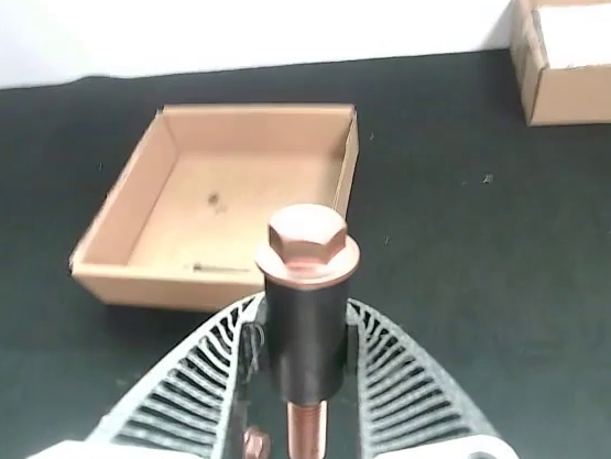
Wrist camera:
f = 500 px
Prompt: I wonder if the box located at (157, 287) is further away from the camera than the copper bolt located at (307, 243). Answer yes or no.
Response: Yes.

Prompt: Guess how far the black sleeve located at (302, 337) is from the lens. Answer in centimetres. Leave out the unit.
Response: 11

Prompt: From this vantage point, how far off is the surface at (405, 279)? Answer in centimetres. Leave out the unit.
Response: 33

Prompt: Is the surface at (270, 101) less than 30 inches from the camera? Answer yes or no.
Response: Yes.

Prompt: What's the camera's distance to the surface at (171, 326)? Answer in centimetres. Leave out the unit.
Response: 34

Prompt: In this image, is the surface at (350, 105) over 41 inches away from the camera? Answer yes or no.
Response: No.

